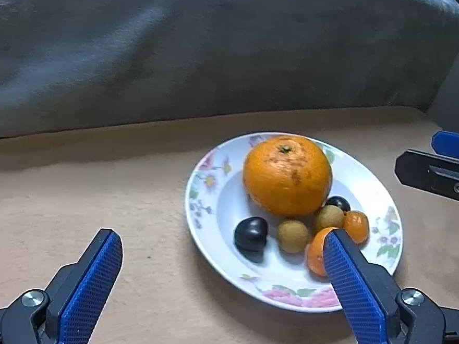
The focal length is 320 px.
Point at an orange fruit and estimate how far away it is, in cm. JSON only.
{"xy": [288, 176], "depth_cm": 23.2}
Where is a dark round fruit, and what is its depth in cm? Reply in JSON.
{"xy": [250, 233], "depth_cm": 22.7}
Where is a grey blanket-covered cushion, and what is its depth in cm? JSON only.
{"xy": [149, 21], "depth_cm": 24.3}
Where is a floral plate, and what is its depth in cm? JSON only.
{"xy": [276, 278], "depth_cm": 21.2}
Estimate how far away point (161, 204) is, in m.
0.262
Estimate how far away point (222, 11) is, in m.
0.259
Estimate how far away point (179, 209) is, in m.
0.261
